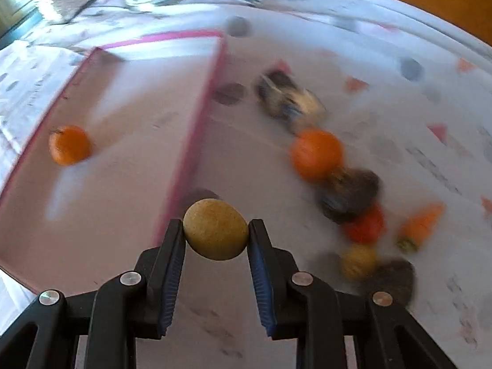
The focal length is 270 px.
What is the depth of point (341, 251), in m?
0.170
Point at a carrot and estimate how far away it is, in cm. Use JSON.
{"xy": [420, 226], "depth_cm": 15.4}
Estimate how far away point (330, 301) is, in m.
0.064
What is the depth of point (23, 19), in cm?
297.4
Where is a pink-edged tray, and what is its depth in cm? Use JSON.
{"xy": [191, 129], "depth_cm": 21.2}
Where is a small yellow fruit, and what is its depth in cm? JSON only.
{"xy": [359, 261], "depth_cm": 14.7}
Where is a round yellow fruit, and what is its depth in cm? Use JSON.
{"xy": [215, 228], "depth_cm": 10.8}
